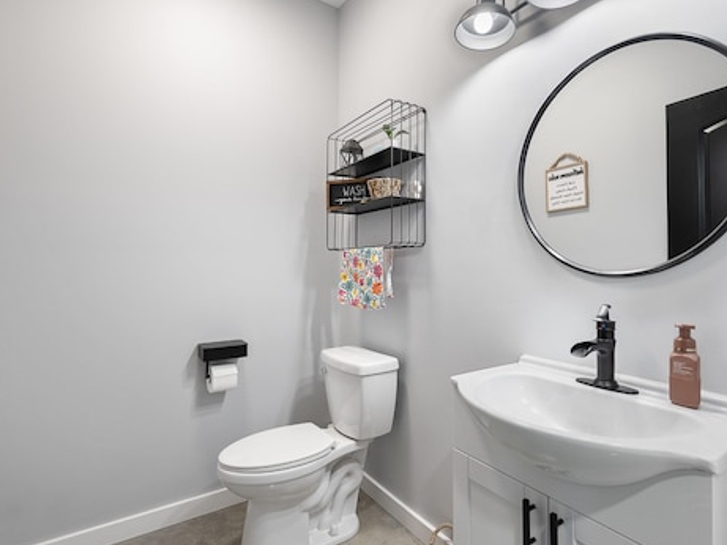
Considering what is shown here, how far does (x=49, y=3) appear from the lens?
5.74 feet

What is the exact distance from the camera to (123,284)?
1.92m

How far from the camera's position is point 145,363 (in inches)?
77.7

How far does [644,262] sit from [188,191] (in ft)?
6.25

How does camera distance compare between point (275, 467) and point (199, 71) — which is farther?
point (199, 71)

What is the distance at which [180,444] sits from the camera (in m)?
2.07

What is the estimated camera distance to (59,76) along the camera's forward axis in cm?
178

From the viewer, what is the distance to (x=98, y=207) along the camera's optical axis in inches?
73.3

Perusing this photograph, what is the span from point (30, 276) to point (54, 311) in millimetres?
162

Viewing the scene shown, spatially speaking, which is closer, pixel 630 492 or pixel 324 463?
pixel 630 492

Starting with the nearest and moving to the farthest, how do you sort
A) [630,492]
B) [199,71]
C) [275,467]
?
[630,492], [275,467], [199,71]

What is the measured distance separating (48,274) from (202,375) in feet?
2.53

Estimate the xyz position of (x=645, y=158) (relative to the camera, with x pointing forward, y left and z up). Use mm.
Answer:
(1038, -766, 310)

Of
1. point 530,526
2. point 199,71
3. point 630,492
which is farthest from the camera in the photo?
point 199,71

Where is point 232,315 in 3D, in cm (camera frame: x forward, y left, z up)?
(216, 65, -21)

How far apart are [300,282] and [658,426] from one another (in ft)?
5.84

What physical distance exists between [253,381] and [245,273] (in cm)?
57

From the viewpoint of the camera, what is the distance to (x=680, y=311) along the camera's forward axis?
3.20ft

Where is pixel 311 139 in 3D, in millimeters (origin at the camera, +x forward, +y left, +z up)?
(2361, 288, 773)

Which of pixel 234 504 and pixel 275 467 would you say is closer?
pixel 275 467

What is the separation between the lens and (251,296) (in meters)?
2.20

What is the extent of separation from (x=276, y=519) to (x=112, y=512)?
2.61 feet

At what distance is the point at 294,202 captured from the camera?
231cm
